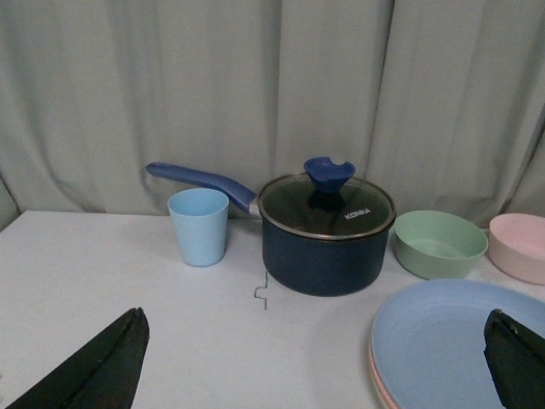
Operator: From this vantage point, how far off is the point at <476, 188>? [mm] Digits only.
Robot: 606
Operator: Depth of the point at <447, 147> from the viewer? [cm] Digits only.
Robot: 55.9
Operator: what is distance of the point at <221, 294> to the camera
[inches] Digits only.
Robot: 19.7
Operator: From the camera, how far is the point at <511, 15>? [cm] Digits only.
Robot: 48.5
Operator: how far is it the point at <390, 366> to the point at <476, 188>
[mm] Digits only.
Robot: 342
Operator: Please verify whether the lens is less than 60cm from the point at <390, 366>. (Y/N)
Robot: Y
